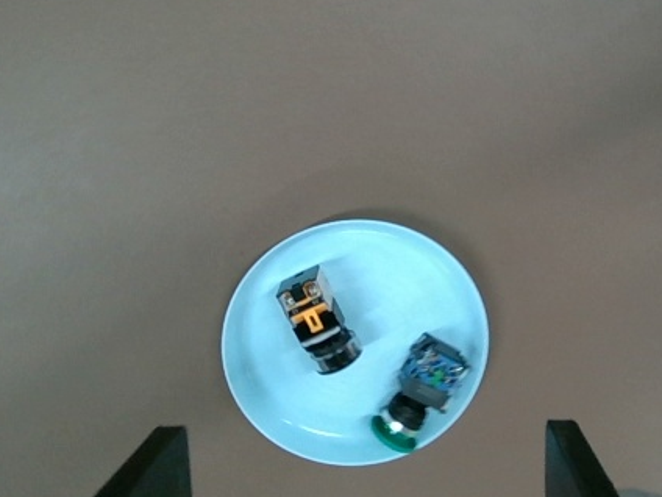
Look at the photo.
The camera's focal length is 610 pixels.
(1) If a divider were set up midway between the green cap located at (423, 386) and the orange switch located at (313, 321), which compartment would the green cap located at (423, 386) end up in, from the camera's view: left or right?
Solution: Right
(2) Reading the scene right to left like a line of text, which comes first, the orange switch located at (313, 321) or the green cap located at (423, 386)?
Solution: The green cap
